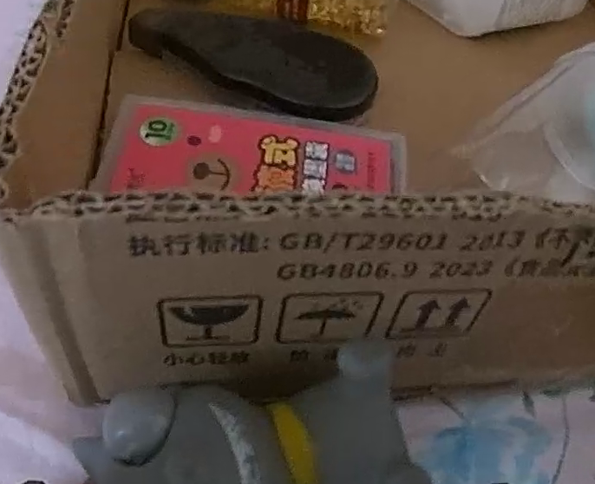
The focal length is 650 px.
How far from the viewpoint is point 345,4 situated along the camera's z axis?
0.233 metres

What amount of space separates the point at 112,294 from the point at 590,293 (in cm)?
10.0

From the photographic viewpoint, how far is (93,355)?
0.425ft

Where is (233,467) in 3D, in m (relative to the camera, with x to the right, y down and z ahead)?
(-0.011, 0.040, 0.111)

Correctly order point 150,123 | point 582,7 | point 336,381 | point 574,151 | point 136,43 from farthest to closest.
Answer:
point 582,7
point 136,43
point 150,123
point 574,151
point 336,381

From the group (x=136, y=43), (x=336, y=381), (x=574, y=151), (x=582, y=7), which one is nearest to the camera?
(x=336, y=381)

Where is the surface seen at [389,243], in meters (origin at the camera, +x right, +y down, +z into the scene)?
(0.016, 0.000, 0.111)

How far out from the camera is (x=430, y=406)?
168 mm

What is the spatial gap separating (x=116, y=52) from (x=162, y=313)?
0.133 metres

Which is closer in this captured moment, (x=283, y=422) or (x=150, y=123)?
(x=283, y=422)

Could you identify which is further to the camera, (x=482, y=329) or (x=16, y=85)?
(x=482, y=329)

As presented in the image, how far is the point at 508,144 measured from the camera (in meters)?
0.151

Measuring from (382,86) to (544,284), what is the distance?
125mm

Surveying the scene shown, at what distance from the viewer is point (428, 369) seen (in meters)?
0.152

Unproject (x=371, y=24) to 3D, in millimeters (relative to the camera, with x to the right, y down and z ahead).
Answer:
(28, -84, 238)

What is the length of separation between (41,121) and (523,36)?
0.227 m

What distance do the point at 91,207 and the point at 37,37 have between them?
2.05 inches

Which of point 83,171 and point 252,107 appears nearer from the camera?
point 83,171

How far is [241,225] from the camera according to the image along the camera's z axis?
102 mm

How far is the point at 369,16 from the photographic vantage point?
23.6 cm

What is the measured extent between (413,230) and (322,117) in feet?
0.313

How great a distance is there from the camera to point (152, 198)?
0.329ft

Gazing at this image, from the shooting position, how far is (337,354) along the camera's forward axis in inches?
5.58
